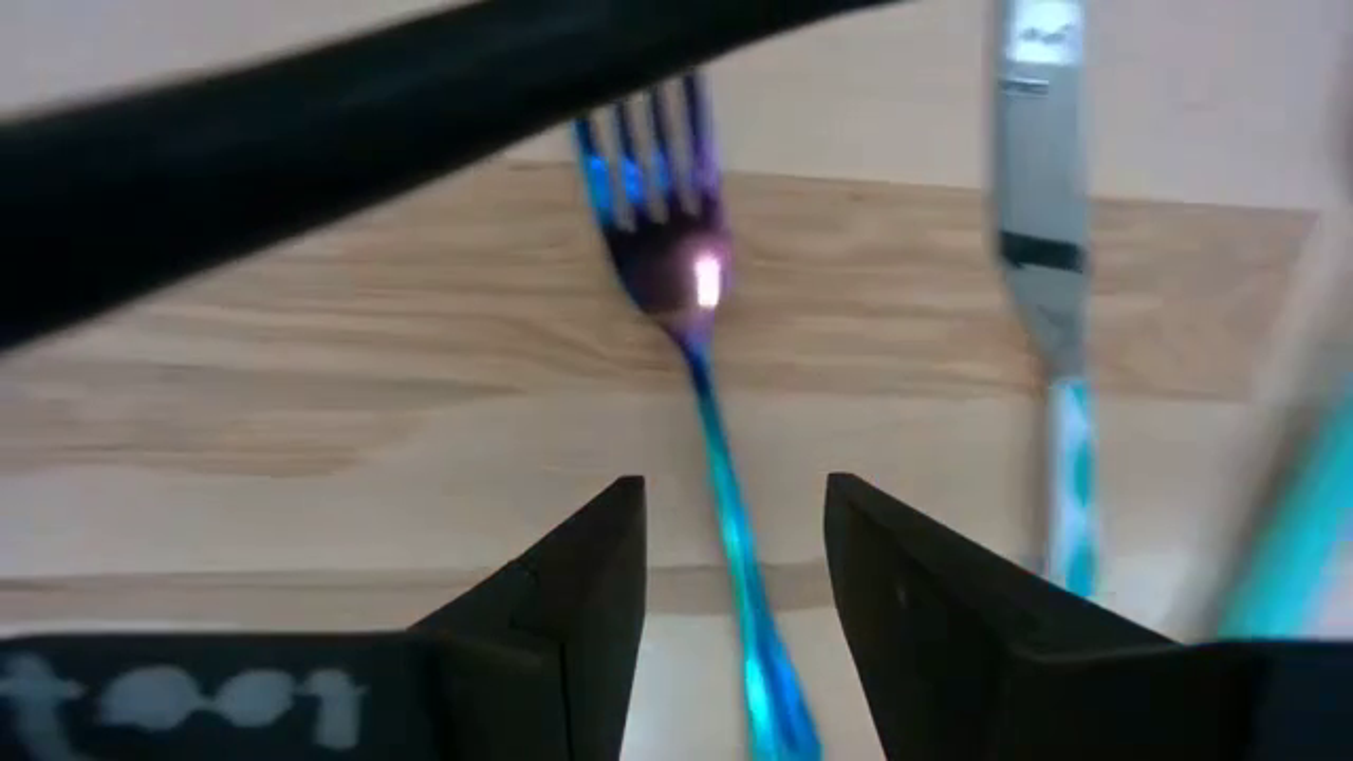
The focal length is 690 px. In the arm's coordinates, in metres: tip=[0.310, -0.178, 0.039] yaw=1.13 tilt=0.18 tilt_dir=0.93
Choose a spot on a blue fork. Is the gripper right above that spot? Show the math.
Blue fork: at (709, 402)
Where the gripper would land: (688, 390)
Error right in the image ≈ 0.005 m
Error up in the image ≈ -0.003 m
Image right, in the arm's axes = (cos(yaw), sin(yaw)) = (cos(1.13), sin(1.13)) = (0.427, 0.904)
Image up, in the arm's axes = (-sin(yaw), cos(yaw)) = (-0.904, 0.427)
Move = error right × image right + error up × image up = 0.005 × (0.427, 0.904) + (-0.003) × (-0.904, 0.427) = (0.005, 0.003) m
Goal = tip + move = (0.310, -0.178) + (0.005, 0.003) = (0.315, -0.175) m
Distance to move = √(0.005² + 0.003²) = 0.006 m
Lined up (within 0.02 m)? 0.006 < 0.02, so yes
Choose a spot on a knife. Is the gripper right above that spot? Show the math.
Knife: at (1043, 254)
Where the gripper would land: (688, 390)
Error right in the image ≈ 0.083 m
Error up in the image ≈ 0.027 m
Image right, in the arm's axes = (cos(yaw), sin(yaw)) = (cos(1.13), sin(1.13)) = (0.427, 0.904)
Image up, in the arm's axes = (-sin(yaw), cos(yaw)) = (-0.904, 0.427)
Move = error right × image right + error up × image up = 0.083 × (0.427, 0.904) + 0.027 × (-0.904, 0.427) = (0.011, 0.087) m
Goal = tip + move = (0.310, -0.178) + (0.011, 0.087) = (0.321, -0.091) m
Distance to move = √(0.011² + 0.087²) = 0.088 m
Lined up (within 0.02 m)? 0.088 ≥ 0.02, so no
